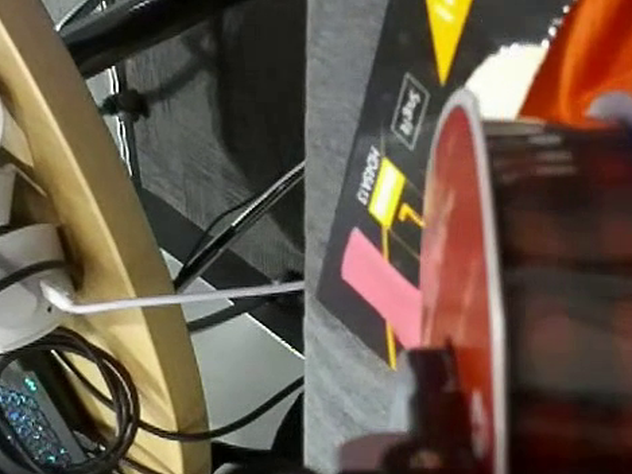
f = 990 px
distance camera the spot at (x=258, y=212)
About 1427 millimetres.
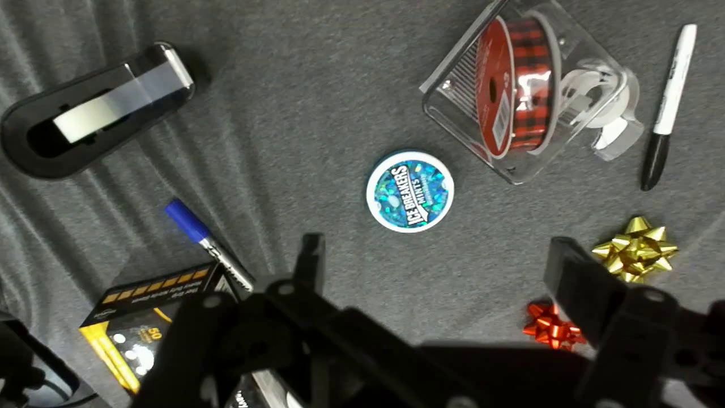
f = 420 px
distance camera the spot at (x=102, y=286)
About 439 millimetres.
